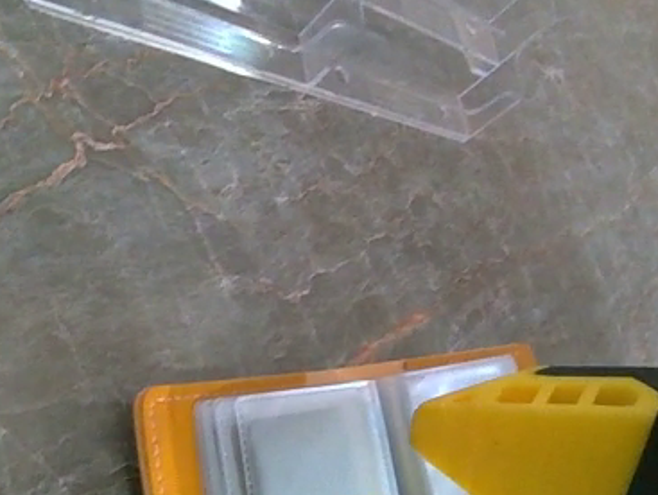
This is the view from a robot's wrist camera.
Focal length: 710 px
depth of the spot at pixel <298, 158> - 23.7 centimeters
camera range to the spot at pixel <355, 483> - 19.2 centimeters
range to the spot at pixel <112, 156> - 18.5 centimeters
farther from lens, the spot at pixel <545, 443> or the spot at pixel <483, 298> - the spot at pixel <483, 298>
the spot at pixel <273, 300> depth (from camera) - 20.9 centimeters
